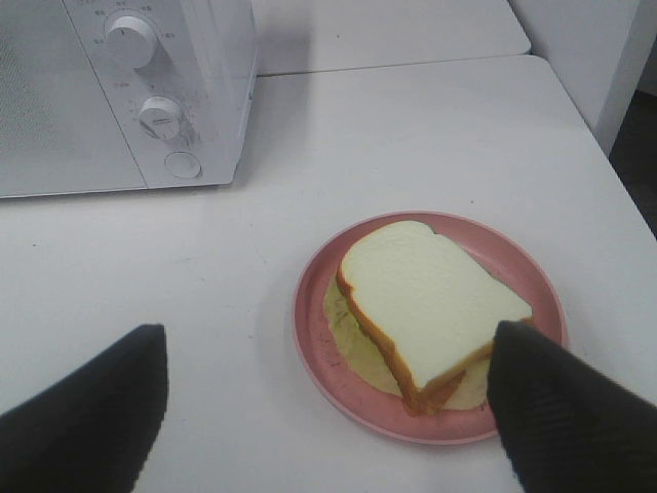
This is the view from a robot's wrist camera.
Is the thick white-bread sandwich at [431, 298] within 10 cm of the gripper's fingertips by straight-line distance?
no
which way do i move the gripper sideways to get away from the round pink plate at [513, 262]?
left
